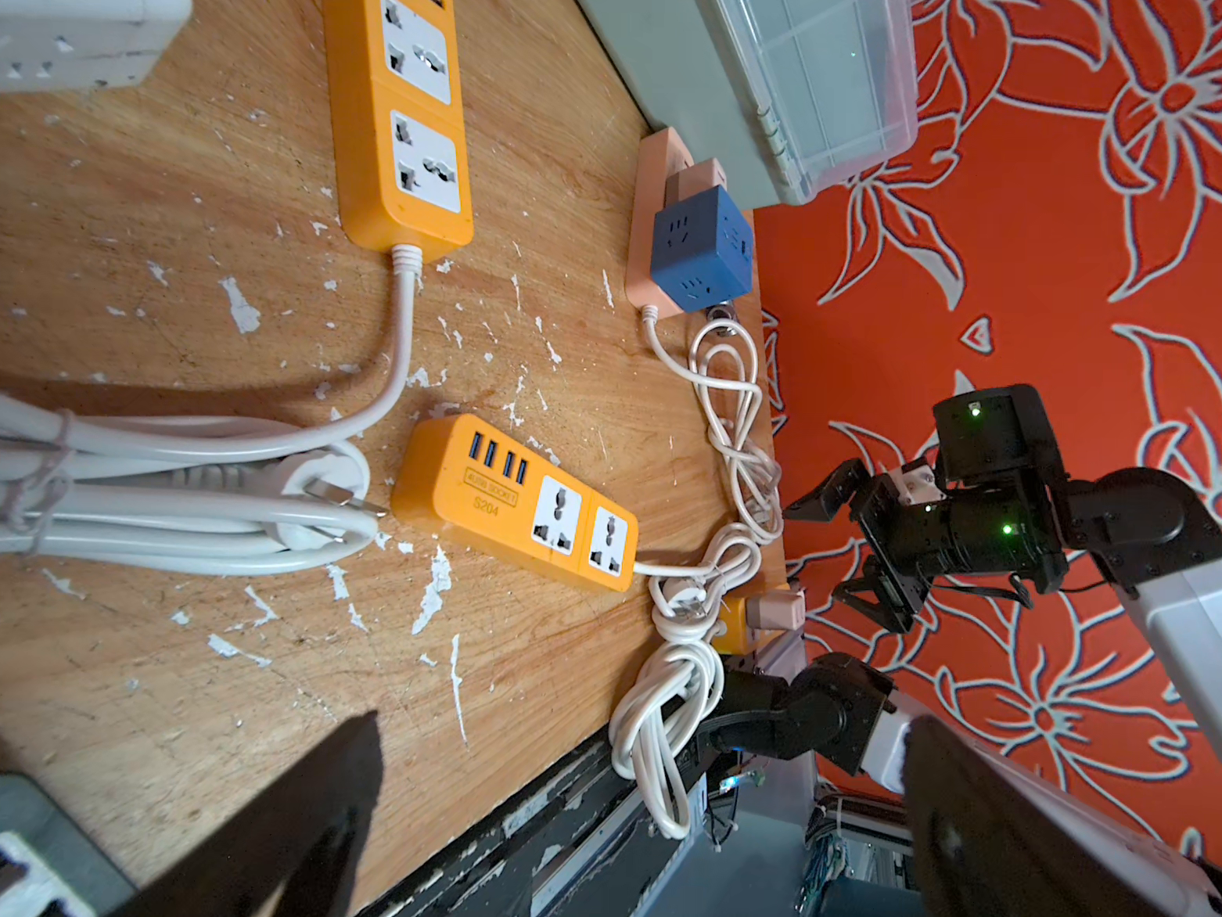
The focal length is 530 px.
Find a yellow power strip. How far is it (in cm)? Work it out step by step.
Position in the image: (478, 490)
Edges: (502, 558), (540, 457)
Apparent size = sqrt((540 - 502)**2 + (558 - 457)**2) = 108 px
Physical size ~ 5.3 cm
Depth = focal length * physical size / apparent size = 530 * 5.3 / 108 = 26.0 cm
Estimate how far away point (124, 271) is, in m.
0.17
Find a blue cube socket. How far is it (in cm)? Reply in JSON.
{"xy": [702, 233], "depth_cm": 38.1}
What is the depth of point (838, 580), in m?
0.73
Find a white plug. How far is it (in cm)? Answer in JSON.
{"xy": [19, 54], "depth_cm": 13.6}
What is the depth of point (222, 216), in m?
0.19
